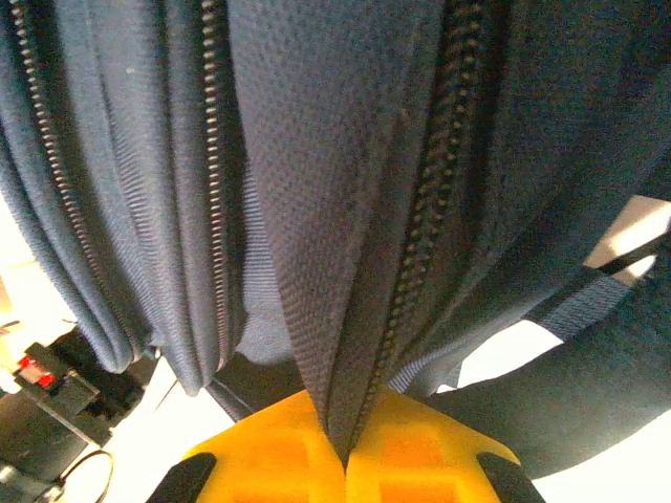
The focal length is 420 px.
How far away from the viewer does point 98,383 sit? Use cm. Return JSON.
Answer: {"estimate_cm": 24.9}
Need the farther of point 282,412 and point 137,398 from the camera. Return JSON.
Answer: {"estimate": "point 137,398"}
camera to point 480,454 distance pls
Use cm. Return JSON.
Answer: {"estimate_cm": 6.2}
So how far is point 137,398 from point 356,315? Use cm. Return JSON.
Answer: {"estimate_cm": 24.5}
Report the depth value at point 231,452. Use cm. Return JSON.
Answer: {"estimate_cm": 6.4}
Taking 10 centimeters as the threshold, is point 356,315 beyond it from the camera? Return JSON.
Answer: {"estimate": false}
